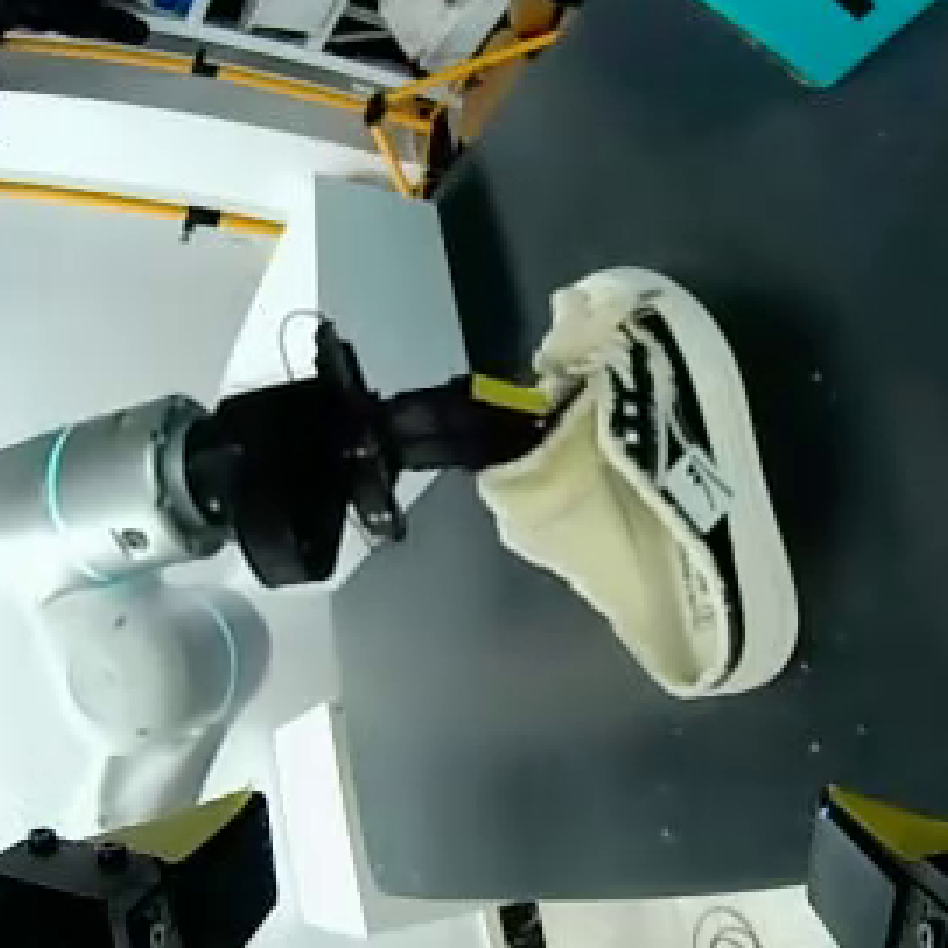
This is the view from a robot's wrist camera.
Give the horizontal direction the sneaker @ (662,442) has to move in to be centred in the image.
left

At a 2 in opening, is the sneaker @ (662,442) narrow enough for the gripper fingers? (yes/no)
no

